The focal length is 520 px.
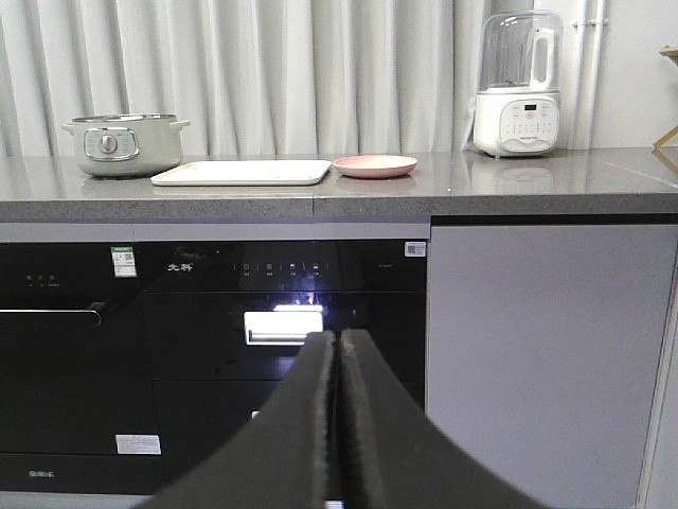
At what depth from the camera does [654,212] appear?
3.205 ft

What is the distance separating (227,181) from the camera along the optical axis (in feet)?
3.773

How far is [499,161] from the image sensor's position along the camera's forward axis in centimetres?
136.9

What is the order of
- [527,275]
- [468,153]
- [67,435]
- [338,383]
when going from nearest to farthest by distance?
[338,383]
[527,275]
[67,435]
[468,153]

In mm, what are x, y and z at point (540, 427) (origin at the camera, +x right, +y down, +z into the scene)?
(436, 406, 1142)

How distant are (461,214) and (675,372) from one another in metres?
0.525

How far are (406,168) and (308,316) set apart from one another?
1.288 ft

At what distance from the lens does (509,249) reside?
1.023m

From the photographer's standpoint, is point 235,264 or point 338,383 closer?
point 338,383

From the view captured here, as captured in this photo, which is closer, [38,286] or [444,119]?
[38,286]

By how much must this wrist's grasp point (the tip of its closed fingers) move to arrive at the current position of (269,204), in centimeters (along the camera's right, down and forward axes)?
(-13.4, -9.9, 89.4)

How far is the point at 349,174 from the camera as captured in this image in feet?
3.879

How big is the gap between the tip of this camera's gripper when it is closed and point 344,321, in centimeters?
98.8

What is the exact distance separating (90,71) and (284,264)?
1.009 m

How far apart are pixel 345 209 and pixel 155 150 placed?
1.742 feet

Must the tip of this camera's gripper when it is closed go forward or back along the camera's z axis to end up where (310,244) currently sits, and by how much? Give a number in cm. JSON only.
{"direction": "forward", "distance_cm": 93.1}

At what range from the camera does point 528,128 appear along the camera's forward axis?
1363 mm

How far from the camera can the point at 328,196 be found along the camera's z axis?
1.010m

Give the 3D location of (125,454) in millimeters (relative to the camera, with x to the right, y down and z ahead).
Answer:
(-495, 499, 1230)

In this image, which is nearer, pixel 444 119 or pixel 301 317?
pixel 301 317

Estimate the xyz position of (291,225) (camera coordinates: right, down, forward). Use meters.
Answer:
(-0.093, -0.028, 1.040)

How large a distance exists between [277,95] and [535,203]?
90.8cm

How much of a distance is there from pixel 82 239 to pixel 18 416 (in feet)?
1.558

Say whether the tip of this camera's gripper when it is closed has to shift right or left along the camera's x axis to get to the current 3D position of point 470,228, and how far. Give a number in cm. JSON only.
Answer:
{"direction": "right", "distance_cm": 25.5}

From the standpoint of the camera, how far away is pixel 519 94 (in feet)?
4.435

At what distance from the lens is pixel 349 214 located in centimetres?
101.6

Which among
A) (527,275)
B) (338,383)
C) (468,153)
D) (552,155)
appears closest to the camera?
(338,383)
